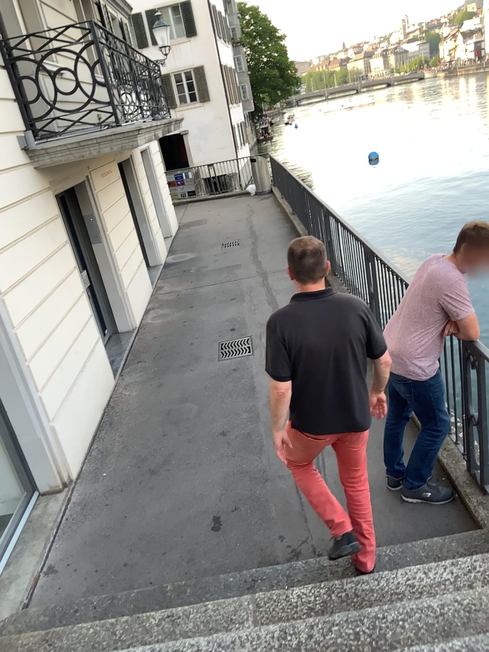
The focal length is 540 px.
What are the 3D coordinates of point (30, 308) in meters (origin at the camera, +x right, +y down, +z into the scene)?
(-1.73, -0.13, 4.36)

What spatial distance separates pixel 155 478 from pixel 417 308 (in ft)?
8.10

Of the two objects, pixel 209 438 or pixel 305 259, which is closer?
pixel 305 259

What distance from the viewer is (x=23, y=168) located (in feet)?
15.3

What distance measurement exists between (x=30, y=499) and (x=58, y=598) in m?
1.37

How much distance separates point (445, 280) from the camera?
9.70ft

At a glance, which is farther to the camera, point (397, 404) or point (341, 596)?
point (397, 404)

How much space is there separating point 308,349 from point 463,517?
1827mm

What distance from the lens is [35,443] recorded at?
4.25m

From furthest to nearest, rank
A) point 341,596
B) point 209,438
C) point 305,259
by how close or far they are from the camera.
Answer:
point 209,438 → point 341,596 → point 305,259

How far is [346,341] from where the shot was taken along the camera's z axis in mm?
2404

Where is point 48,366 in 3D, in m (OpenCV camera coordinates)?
(-1.63, 0.35, 4.48)

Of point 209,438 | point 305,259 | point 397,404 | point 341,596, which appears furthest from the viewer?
point 209,438

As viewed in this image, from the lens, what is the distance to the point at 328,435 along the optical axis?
258 centimetres

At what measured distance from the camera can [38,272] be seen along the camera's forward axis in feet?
15.2

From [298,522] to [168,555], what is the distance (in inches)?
34.3

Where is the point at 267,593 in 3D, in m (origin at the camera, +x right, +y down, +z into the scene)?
(0.11, 1.36, 2.75)

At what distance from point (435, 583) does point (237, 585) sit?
1081 millimetres

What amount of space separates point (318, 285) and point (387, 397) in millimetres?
1355

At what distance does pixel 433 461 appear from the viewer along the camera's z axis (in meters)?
3.72

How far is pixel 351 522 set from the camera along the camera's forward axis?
9.43ft

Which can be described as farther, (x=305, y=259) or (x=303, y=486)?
(x=303, y=486)

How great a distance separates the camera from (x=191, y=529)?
146 inches
